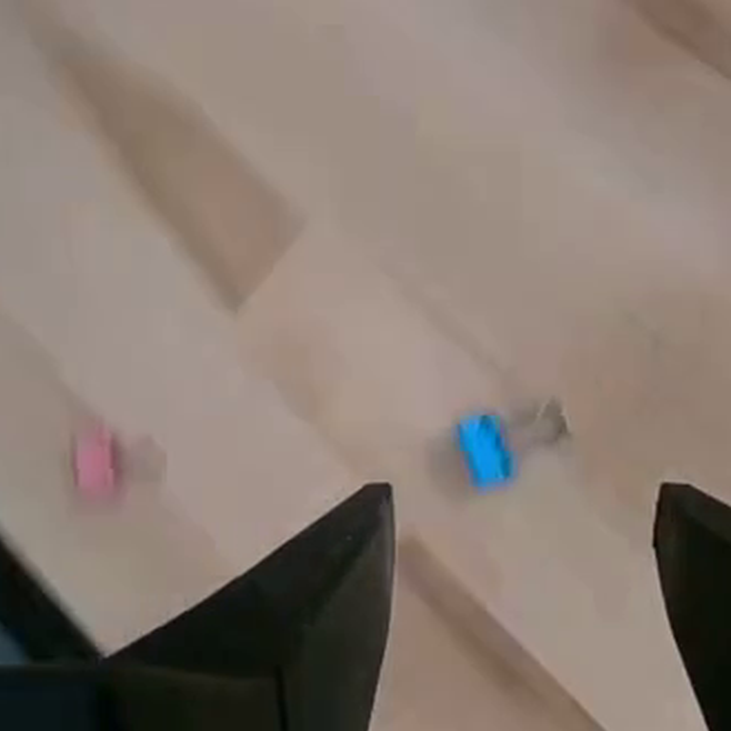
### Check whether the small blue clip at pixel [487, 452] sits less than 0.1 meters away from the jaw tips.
Yep.

